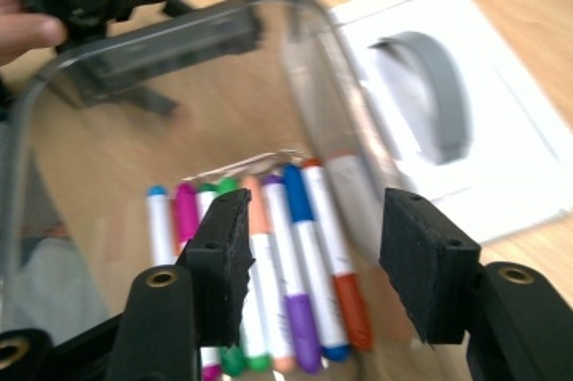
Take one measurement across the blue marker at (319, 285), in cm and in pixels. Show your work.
Actual size ≈ 13.5 cm
Endpoints: (291, 164), (338, 361)
Size in pixels = √((338 − 291)² + (361 − 164)²) = 203 px
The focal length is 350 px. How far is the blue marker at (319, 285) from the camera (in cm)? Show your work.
Depth = focal length × actual size ÷ size in pixels = 350 × 13.5 ÷ 203 = 23.3 cm
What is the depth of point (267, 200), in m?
0.25
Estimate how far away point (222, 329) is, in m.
0.07
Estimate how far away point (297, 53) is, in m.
0.19
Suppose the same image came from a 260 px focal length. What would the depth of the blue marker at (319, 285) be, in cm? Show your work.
Depth = focal length × actual size ÷ size in pixels = 260 × 13.5 ÷ 203 = 17.3 cm
